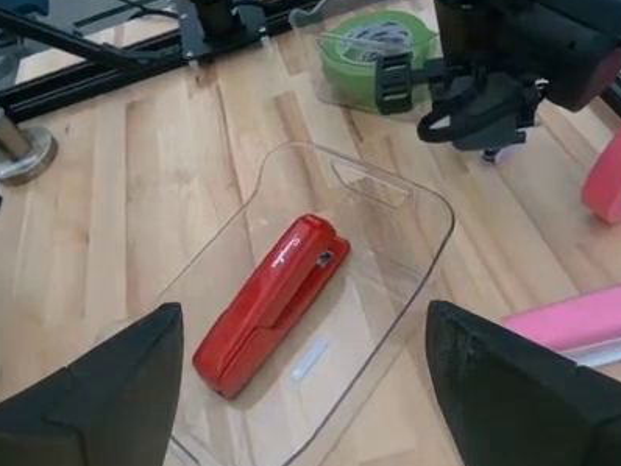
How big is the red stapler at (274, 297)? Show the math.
True size ~ 16.7 cm
Edge pixels: (208, 383), (330, 225)
Size in pixels = sqrt((330 - 208)**2 + (383 - 225)**2) = 200 px
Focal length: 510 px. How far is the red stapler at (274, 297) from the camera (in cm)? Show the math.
Depth = focal length * true size / size in pixels = 510 * 16.7 / 200 = 42.6 cm
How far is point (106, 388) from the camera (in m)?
0.066
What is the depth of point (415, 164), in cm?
52.9
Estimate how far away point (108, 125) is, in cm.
70.6
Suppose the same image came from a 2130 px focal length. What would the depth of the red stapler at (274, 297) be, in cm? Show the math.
Depth = focal length * true size / size in pixels = 2130 * 16.7 / 200 = 177.9 cm
